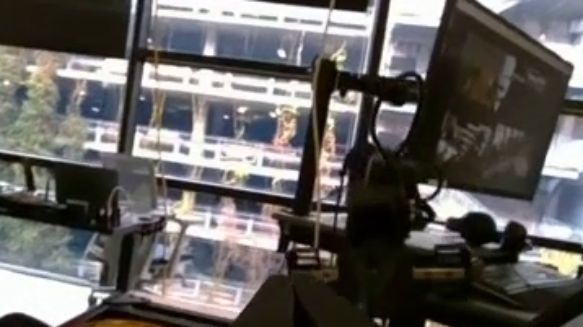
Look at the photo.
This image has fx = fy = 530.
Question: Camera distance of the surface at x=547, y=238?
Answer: 3.37 m

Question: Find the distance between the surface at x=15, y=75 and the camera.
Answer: 3.34 m

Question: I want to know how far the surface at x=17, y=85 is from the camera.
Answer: 3.34 m

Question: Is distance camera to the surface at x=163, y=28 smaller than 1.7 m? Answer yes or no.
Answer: no

